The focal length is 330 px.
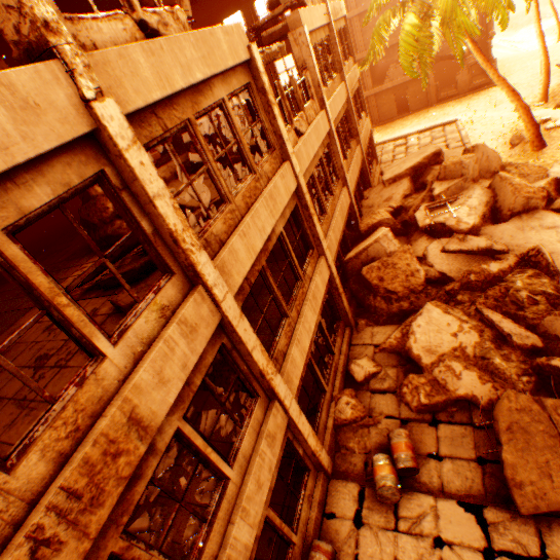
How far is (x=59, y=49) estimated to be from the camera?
341 centimetres

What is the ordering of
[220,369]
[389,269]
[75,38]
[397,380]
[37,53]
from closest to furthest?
[37,53]
[75,38]
[220,369]
[397,380]
[389,269]

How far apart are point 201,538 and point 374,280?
29.6 feet

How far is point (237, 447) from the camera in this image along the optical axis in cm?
547

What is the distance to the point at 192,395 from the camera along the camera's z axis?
4621 millimetres

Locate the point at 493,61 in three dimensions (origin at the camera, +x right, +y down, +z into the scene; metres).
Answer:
(17.62, -18.04, 28.18)

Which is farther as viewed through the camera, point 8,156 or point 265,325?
point 265,325

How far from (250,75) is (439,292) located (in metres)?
8.31

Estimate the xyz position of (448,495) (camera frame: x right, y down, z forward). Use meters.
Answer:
(3.72, 4.78, 7.22)

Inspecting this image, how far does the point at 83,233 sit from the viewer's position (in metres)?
3.59

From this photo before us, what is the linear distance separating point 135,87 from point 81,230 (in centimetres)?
207

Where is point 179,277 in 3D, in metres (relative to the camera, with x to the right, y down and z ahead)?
(-1.45, -0.02, 4.70)

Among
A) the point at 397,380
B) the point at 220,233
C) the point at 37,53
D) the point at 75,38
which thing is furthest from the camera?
the point at 397,380

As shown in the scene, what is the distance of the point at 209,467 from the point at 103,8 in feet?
48.7

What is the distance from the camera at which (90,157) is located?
371 cm

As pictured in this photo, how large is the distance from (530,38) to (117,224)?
2452 inches

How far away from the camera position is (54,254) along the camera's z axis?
1104cm

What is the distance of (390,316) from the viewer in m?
11.6

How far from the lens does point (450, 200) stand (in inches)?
506

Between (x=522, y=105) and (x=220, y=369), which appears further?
(x=522, y=105)

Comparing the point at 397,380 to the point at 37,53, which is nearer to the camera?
the point at 37,53

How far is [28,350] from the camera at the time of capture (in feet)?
18.4

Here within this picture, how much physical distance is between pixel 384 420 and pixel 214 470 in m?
5.59
